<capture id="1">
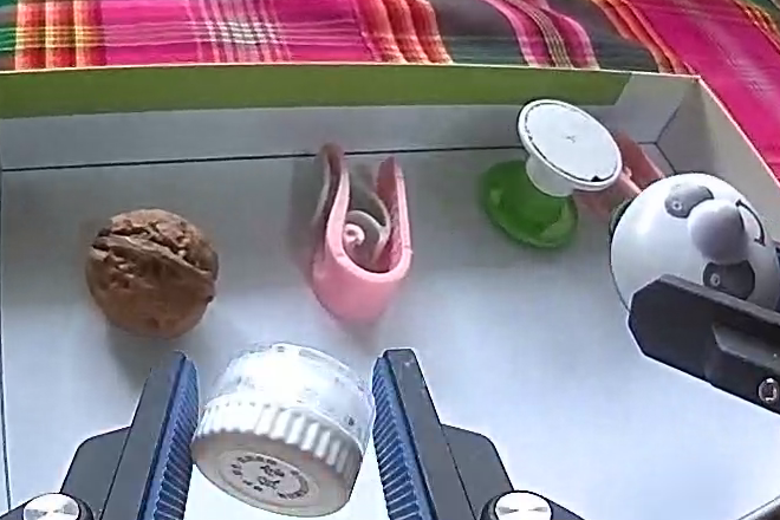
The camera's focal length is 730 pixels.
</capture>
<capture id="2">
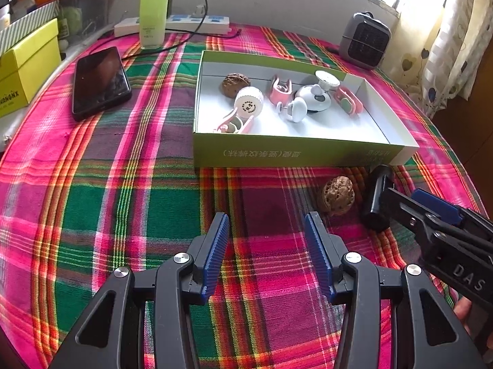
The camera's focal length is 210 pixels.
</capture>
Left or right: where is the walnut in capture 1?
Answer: left
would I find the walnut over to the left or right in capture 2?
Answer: right
